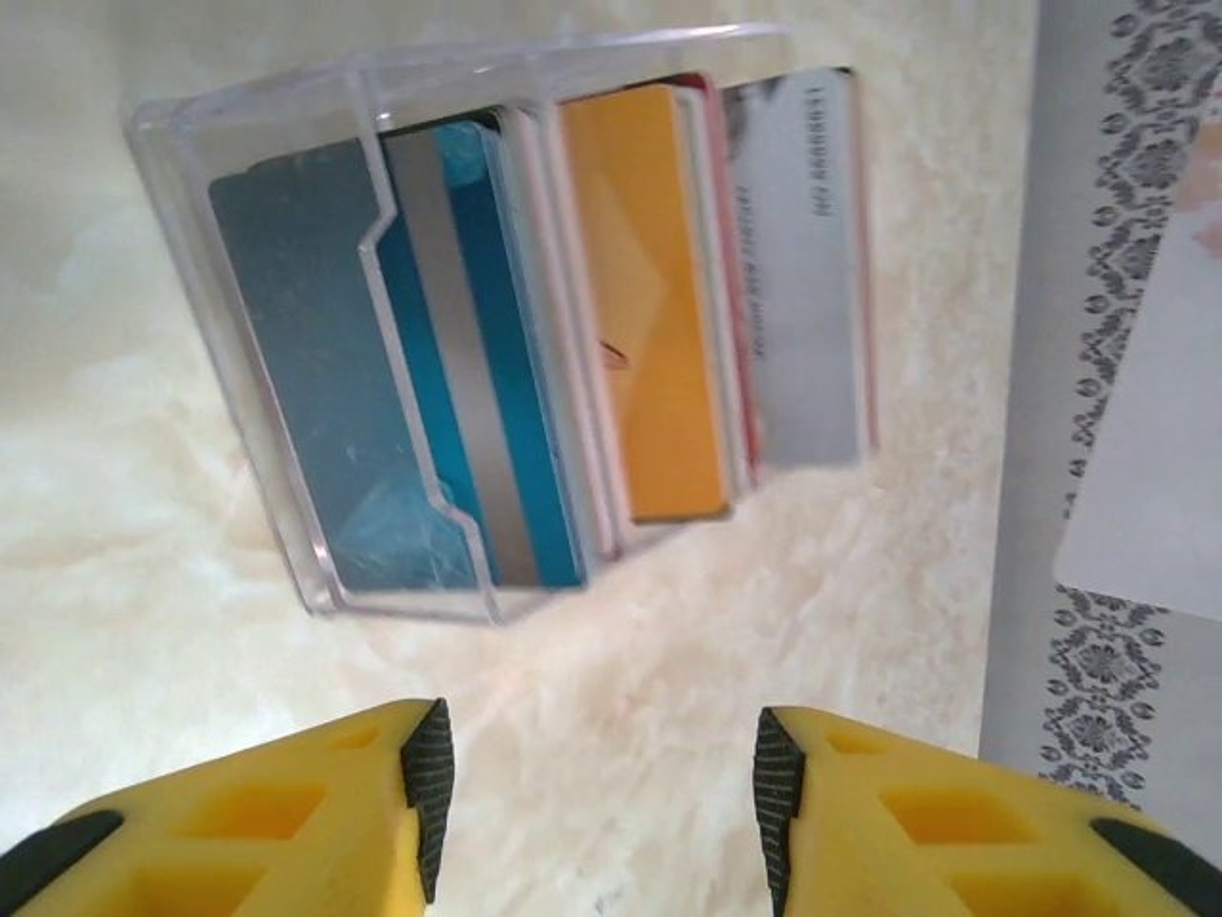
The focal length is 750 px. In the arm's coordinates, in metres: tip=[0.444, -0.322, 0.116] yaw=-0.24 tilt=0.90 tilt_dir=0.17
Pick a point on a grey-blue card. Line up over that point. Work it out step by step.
Grey-blue card: at (308, 365)
Where the gripper would land: (254, 584)
Gap right in the image: about 0.003 m
Gap up in the image: about 0.046 m
Image right, in the arm's axes = (cos(yaw), sin(yaw)) = (cos(-0.24), sin(-0.24)) = (0.971, -0.238)
Image up, in the arm's axes = (-sin(yaw), cos(yaw)) = (0.238, 0.971)
Move = gap right * image right + gap up * image up = 0.003 * (0.971, -0.238) + 0.046 * (0.238, 0.971) = (0.014, 0.044) m
Target = tip + move = (0.444, -0.322) + (0.014, 0.044) = (0.458, -0.278) m
Length of the move = sqrt(0.014^2 + 0.044^2) = 0.046 m
Lined up already (within 0.02 m)? 0.046 >= 0.02, so no
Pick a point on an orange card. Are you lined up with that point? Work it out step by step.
Orange card: at (640, 230)
Where the gripper would land: (254, 584)
Gap right in the image: about 0.046 m
Gap up in the image: about 0.071 m
Image right, in the arm's axes = (cos(yaw), sin(yaw)) = (cos(-0.24), sin(-0.24)) = (0.971, -0.238)
Image up, in the arm's axes = (-sin(yaw), cos(yaw)) = (0.238, 0.971)
Move = gap right * image right + gap up * image up = 0.046 * (0.971, -0.238) + 0.071 * (0.238, 0.971) = (0.062, 0.058) m
Target = tip + move = (0.444, -0.322) + (0.062, 0.058) = (0.506, -0.264) m
Length of the move = sqrt(0.062^2 + 0.058^2) = 0.085 m
Lined up (within 0.02 m)? 0.085 >= 0.02, so no
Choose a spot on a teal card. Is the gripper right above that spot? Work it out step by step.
Teal card: at (506, 383)
Where the gripper would land: (254, 584)
Gap right in the image: about 0.023 m
Gap up in the image: about 0.043 m
Image right, in the arm's axes = (cos(yaw), sin(yaw)) = (cos(-0.24), sin(-0.24)) = (0.971, -0.238)
Image up, in the arm's axes = (-sin(yaw), cos(yaw)) = (0.238, 0.971)
Move = gap right * image right + gap up * image up = 0.023 * (0.971, -0.238) + 0.043 * (0.238, 0.971) = (0.033, 0.036) m
Target = tip + move = (0.444, -0.322) + (0.033, 0.036) = (0.477, -0.286) m
Length of the move = sqrt(0.033^2 + 0.036^2) = 0.049 m
Lined up (within 0.02 m)? 0.049 >= 0.02, so no
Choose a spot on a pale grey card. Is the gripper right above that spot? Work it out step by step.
Pale grey card: at (802, 268)
Where the gripper would land: (254, 584)
Gap right in the image: about 0.083 m
Gap up in the image: about 0.066 m
Image right, in the arm's axes = (cos(yaw), sin(yaw)) = (cos(-0.24), sin(-0.24)) = (0.971, -0.238)
Image up, in the arm's axes = (-sin(yaw), cos(yaw)) = (0.238, 0.971)
Move = gap right * image right + gap up * image up = 0.083 * (0.971, -0.238) + 0.066 * (0.238, 0.971) = (0.096, 0.044) m
Target = tip + move = (0.444, -0.322) + (0.096, 0.044) = (0.540, -0.278) m
Length of the move = sqrt(0.096^2 + 0.044^2) = 0.106 m
Lined up (within 0.02 m)? 0.106 >= 0.02, so no
